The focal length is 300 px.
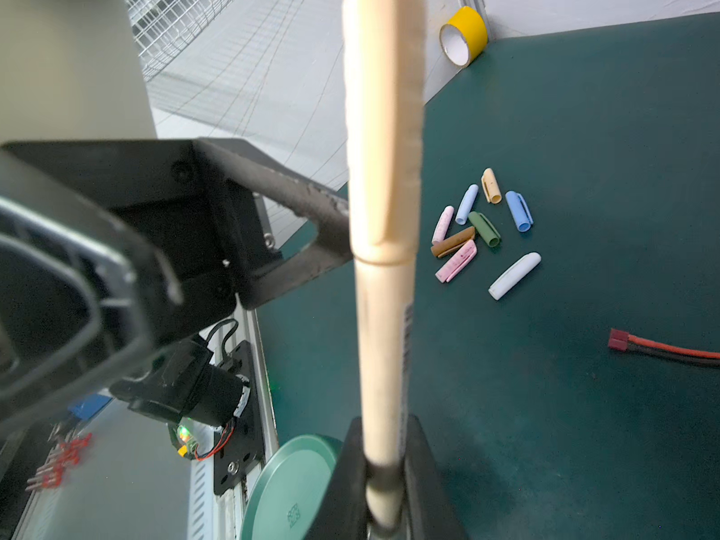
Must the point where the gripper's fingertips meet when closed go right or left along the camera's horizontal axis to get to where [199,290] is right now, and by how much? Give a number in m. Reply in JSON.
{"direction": "left", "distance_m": 0.071}

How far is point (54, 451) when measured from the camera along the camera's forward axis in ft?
2.413

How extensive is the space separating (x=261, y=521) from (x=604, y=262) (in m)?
0.322

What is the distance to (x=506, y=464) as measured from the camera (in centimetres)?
22.3

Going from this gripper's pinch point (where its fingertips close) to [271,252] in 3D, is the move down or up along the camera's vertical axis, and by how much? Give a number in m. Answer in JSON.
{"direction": "up", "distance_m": 0.055}

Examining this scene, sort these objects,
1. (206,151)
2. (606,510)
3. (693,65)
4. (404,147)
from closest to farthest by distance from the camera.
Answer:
1. (404,147)
2. (206,151)
3. (606,510)
4. (693,65)

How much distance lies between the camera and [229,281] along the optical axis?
13.8 centimetres

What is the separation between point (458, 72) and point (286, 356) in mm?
638

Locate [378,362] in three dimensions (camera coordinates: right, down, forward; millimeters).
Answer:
(4, 19, 68)

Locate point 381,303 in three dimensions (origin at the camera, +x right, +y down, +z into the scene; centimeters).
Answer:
(0.5, 0.6, 6.1)

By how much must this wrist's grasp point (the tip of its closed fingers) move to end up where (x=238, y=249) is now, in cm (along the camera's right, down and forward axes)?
(-5.7, -5.6, 3.3)

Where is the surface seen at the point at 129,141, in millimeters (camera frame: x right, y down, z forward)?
(-76, -40, 107)

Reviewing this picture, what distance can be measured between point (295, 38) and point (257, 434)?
59.8 cm

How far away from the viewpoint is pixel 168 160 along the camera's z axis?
0.117m

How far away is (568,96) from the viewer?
1.296ft

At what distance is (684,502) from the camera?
16.1 cm

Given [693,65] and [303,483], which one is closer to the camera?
[303,483]

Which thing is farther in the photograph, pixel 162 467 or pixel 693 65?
pixel 162 467

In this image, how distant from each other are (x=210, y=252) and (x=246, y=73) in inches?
21.03

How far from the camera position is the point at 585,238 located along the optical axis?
10.83 inches

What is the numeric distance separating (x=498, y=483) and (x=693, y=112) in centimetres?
38.5

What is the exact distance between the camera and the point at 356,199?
5.4cm

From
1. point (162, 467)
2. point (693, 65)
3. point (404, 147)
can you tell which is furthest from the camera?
point (162, 467)

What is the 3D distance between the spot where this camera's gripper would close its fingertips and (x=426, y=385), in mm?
216

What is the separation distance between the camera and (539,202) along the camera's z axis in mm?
329

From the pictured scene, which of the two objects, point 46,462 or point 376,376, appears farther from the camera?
point 46,462

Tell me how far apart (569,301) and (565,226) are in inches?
3.30
